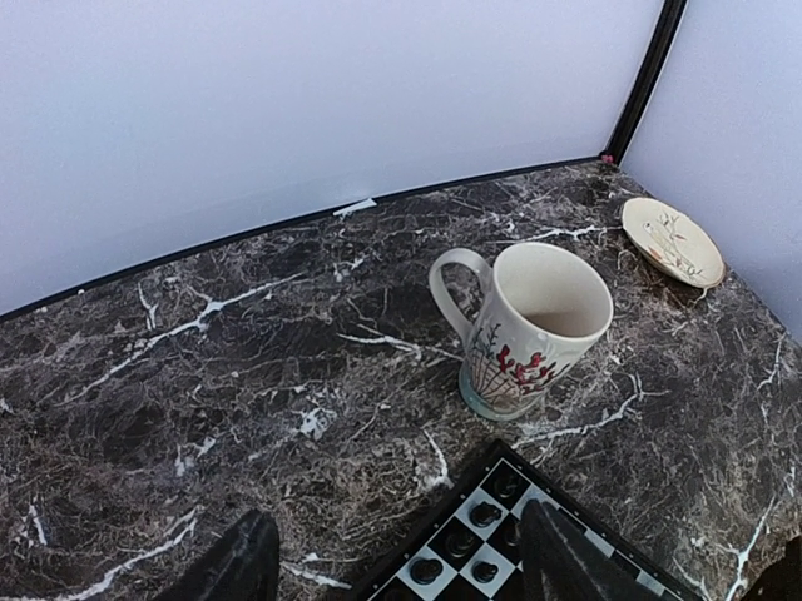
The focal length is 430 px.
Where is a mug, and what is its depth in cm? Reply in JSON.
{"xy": [546, 307], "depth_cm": 33.0}
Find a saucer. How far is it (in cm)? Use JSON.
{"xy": [672, 243], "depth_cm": 57.2}
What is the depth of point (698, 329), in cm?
47.1
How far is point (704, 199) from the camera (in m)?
0.659
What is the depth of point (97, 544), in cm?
24.7
